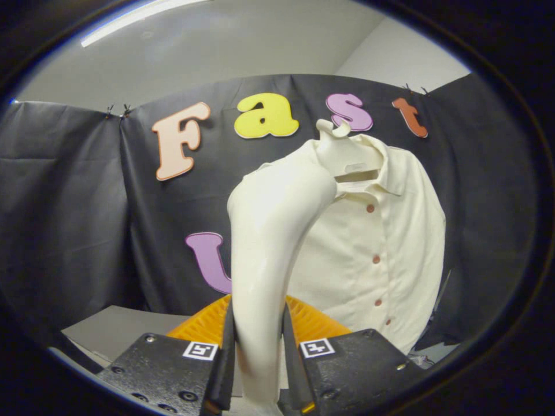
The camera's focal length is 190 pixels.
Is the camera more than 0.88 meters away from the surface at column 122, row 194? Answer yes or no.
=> no
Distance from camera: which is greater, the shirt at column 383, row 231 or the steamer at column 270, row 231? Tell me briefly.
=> It would be the shirt.
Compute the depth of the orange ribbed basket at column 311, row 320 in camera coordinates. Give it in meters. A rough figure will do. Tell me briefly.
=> I'd say 0.09 meters.
